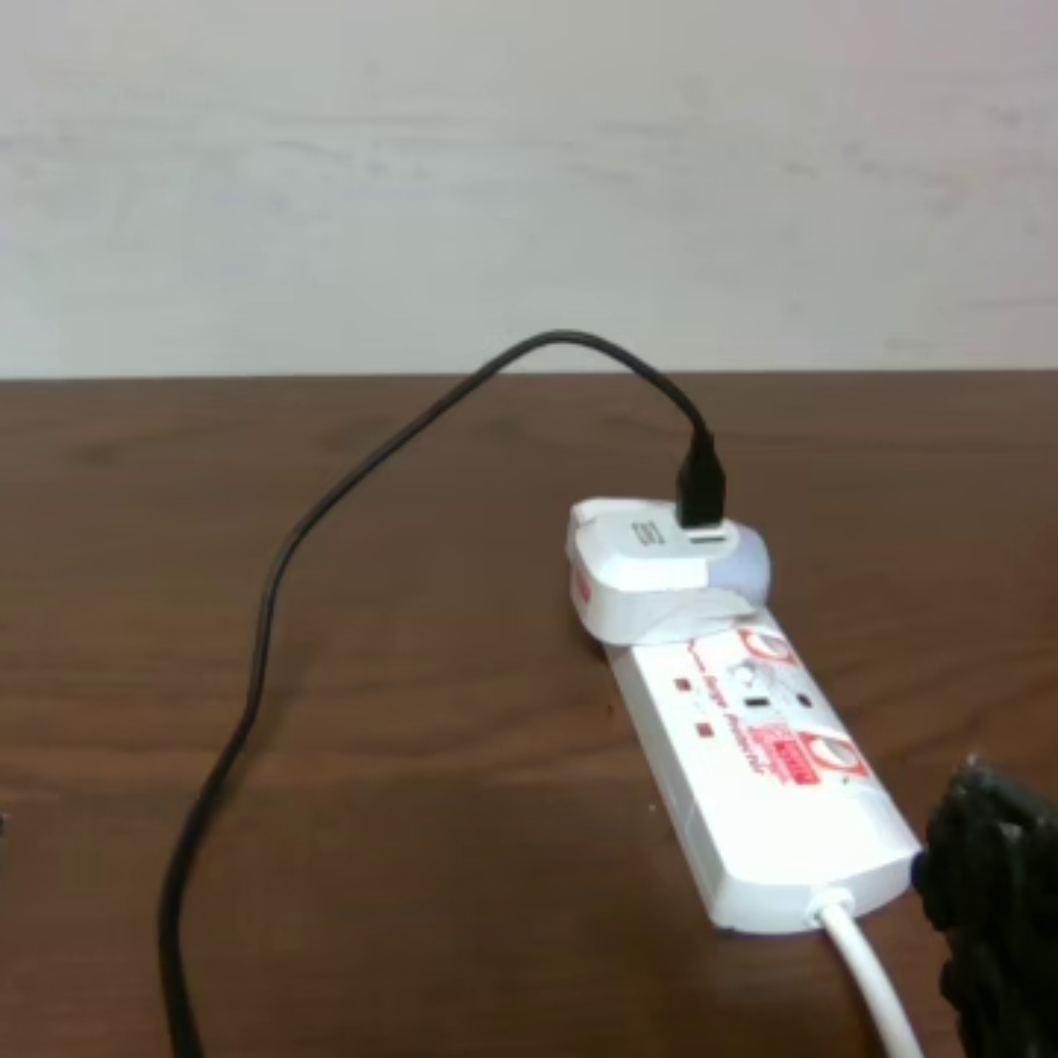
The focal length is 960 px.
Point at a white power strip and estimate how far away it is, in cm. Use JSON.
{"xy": [797, 839], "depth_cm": 26.9}
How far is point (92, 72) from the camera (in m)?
0.517
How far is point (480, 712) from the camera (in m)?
0.352
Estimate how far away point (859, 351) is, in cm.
64.4
